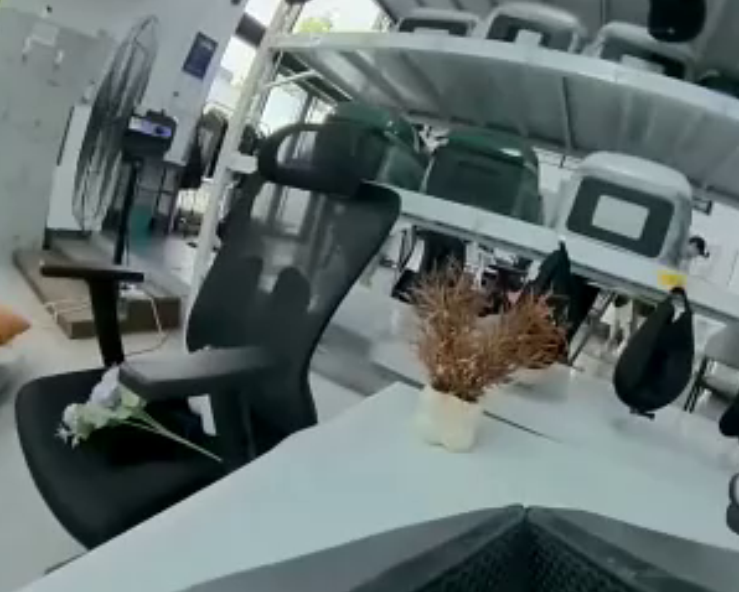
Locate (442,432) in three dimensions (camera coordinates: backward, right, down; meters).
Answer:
(-0.494, 0.093, 0.189)

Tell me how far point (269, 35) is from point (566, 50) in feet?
3.157

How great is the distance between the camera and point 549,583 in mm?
76

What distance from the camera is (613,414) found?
31.35 inches

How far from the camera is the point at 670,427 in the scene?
2.545 ft

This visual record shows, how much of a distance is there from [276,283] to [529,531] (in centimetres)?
85.7

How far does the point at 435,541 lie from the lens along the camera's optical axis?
81 mm

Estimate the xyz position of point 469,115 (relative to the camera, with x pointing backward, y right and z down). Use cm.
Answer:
(-132.2, 33.6, -68.9)

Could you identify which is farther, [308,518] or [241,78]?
[241,78]

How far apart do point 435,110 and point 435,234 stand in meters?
0.551

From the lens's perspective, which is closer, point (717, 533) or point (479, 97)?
point (717, 533)

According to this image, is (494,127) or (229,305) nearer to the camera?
(229,305)

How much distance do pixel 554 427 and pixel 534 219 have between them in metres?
0.550

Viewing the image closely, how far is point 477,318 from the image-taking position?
1.531 ft

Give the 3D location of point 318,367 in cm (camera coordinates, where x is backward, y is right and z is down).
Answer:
(-182.0, -24.5, 33.2)

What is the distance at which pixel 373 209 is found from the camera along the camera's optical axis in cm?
82.0

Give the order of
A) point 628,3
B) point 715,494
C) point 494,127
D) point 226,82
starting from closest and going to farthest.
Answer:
1. point 715,494
2. point 628,3
3. point 494,127
4. point 226,82

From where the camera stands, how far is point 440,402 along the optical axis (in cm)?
49.1

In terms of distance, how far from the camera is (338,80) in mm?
1422

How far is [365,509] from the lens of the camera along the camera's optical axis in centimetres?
35.5

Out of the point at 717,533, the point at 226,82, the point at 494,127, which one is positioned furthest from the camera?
the point at 226,82

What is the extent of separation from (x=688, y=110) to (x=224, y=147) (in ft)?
4.509

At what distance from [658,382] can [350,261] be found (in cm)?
66.6
